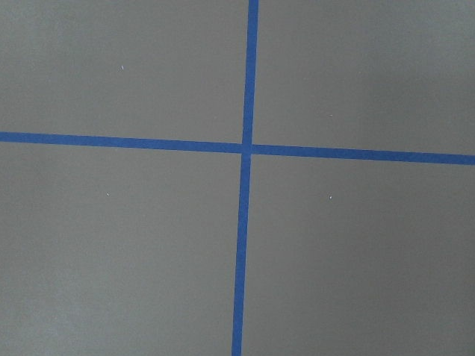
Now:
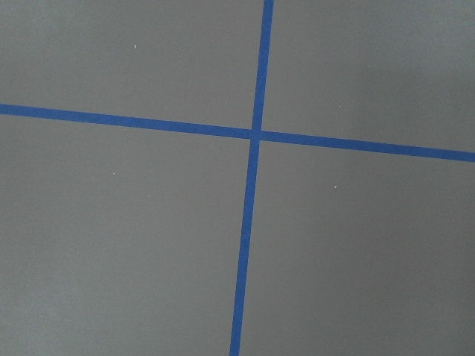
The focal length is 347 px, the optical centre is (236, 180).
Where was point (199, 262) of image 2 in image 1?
[196, 278]
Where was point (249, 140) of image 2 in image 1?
[239, 155]
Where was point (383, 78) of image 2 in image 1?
[375, 84]
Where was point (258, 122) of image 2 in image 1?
[248, 136]
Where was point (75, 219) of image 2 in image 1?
[73, 240]
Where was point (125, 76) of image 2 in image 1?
[113, 97]
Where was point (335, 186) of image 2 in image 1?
[330, 197]
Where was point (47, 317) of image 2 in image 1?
[51, 337]
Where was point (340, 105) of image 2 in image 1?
[331, 114]
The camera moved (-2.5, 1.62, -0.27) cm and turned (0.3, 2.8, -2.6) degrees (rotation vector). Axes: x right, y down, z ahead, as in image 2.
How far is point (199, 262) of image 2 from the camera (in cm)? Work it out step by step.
In image 1: (196, 278)
Lens distortion: small
Corrected for the turn = (196, 278) rotated by (-0.3, -2.8, 2.6) degrees = (174, 278)
Shift in x = 174 - 199 = -25 px
Pixels from centre = 174 - 236 = -62 px
Depth = (focal length · move right - pixels from centre · move ahead) / shift = (347 · (-2.5) - (-62) · (-0.27)) / (-25) = (-867.5 - 16.74) / (-25) = -884.24 / (-25) = 35.4 cm
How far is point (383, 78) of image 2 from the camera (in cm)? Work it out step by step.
In image 1: (375, 84)
Lens distortion: small
Corrected for the turn = (375, 84) rotated by (-0.3, -2.8, 2.6) degrees = (360, 94)
Shift in x = 360 - 383 = -23 px
Pixels from centre = 360 - 236 = 124 px
Depth = (focal length · move right - pixels from centre · move ahead) / shift = (347 · (-2.5) - 124 · (-0.27)) / (-23) = (-867.5 - (-33.48)) / (-23) = -834.02 / (-23) = 36.3 cm
